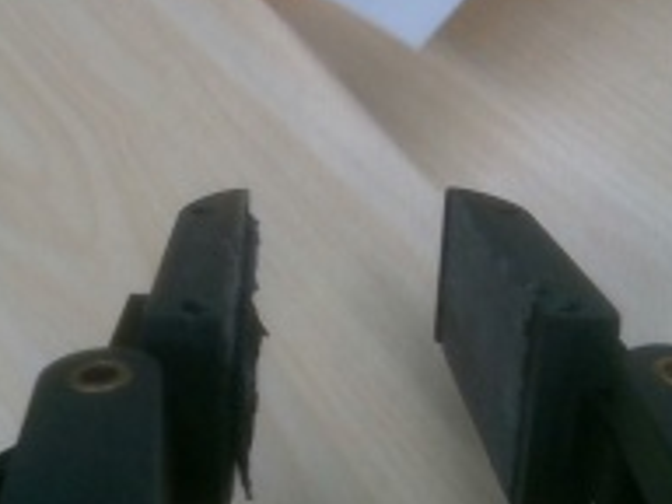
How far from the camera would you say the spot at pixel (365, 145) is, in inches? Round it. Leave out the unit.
6

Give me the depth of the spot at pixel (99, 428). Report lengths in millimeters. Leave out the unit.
63

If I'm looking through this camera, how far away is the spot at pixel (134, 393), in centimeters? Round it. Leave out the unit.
7

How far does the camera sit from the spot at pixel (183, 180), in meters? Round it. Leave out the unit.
0.16

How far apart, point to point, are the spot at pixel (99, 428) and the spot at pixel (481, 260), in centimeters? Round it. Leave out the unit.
5

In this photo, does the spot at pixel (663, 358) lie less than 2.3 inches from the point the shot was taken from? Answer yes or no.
no

